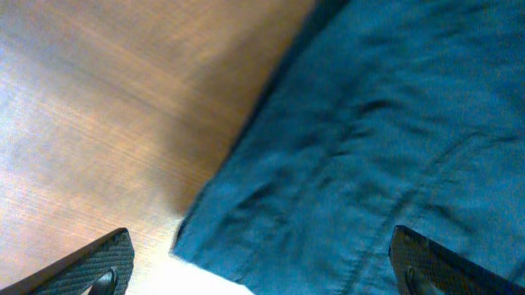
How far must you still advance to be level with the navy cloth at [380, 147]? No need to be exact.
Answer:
8 cm
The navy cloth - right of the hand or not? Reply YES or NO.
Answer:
YES
